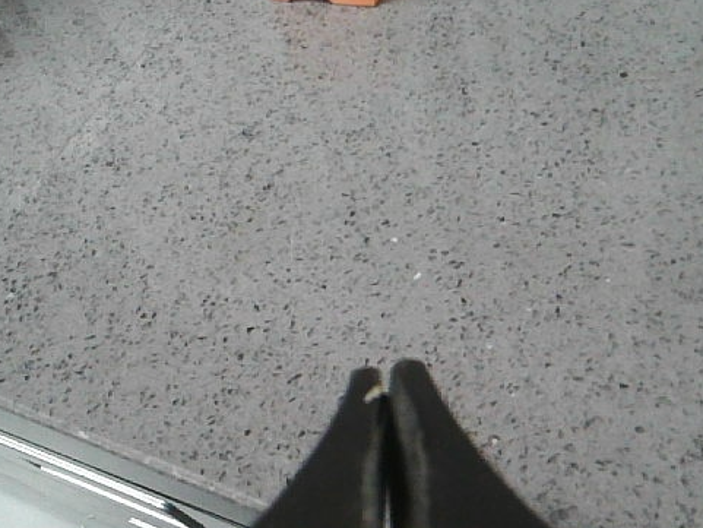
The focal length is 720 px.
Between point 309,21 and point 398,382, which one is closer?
point 398,382

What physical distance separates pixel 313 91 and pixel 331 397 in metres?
0.15

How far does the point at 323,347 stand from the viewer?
0.854ft

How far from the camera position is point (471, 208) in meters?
0.28

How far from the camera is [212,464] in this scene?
0.24m

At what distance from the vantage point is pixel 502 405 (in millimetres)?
236

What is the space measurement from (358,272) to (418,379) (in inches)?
6.66

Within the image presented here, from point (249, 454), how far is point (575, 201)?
15.1 centimetres

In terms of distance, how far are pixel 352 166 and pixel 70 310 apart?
0.415 feet

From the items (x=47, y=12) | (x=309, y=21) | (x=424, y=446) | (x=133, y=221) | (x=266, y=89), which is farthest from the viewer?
(x=47, y=12)

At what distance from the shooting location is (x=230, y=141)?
12.93 inches

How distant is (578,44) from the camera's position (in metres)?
0.32

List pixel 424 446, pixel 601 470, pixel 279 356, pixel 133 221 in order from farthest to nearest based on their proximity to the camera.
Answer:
pixel 133 221, pixel 279 356, pixel 601 470, pixel 424 446

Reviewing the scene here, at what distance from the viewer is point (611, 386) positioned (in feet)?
0.76

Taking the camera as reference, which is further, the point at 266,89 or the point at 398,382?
the point at 266,89

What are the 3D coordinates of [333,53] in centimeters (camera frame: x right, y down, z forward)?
(-0.9, -10.4, 35.0)

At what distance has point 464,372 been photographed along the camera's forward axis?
9.63 inches

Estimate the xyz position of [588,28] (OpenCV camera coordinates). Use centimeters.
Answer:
(11.0, -11.0, 32.7)

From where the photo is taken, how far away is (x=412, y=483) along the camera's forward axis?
0.08 m

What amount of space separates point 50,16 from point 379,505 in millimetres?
409

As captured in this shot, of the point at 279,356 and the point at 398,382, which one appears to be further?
the point at 279,356

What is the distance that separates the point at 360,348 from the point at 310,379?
20mm

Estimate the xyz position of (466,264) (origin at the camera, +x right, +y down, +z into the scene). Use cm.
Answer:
(4.3, 0.0, 26.8)
